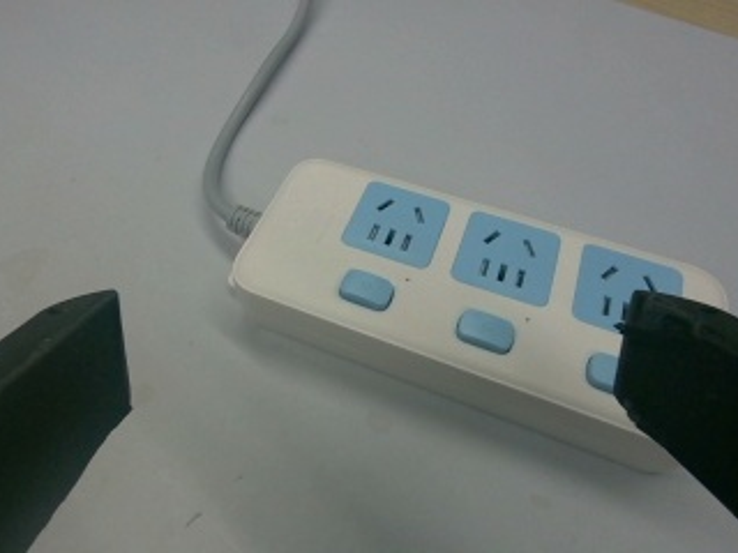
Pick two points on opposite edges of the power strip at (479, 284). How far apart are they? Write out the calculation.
Actual size ~ 7.4 cm
Endpoints: (442, 393), (505, 212)
Size in pixels = sqrt((505 - 442)**2 + (393 - 212)**2) = 192 px
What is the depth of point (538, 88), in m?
0.28
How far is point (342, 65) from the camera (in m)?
0.30
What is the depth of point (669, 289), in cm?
17.2
